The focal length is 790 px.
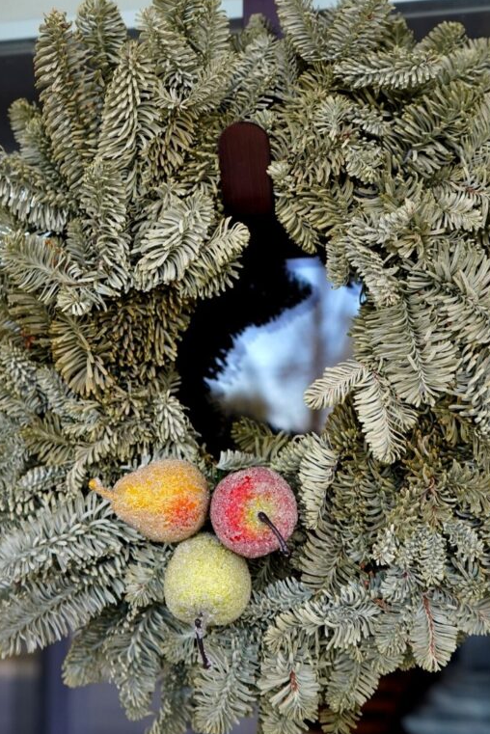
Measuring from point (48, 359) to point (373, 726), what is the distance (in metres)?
0.54

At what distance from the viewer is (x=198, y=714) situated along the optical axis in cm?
59

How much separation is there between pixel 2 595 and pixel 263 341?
1.07 ft

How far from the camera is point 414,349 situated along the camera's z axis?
1.86ft

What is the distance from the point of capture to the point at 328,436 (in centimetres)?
61

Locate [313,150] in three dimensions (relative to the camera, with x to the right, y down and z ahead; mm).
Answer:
(52, -166, 616)

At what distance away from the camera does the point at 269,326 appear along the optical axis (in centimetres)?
77

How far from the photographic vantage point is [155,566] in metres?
0.63

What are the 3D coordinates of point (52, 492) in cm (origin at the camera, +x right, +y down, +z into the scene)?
(-16, 10, 66)

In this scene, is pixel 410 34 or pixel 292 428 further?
pixel 292 428

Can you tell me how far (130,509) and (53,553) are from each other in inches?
3.0

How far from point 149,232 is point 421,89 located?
237 mm

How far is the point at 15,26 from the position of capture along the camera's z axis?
3.22 ft

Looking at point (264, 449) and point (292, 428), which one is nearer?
point (264, 449)

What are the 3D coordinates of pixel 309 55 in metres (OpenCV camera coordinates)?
(0.05, -0.25, 0.64)

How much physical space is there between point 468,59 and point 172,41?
0.23m

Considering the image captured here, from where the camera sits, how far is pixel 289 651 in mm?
584

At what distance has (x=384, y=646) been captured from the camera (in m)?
0.57

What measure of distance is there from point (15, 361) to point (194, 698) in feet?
1.02

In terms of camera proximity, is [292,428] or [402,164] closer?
[402,164]

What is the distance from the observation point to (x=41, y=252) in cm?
62
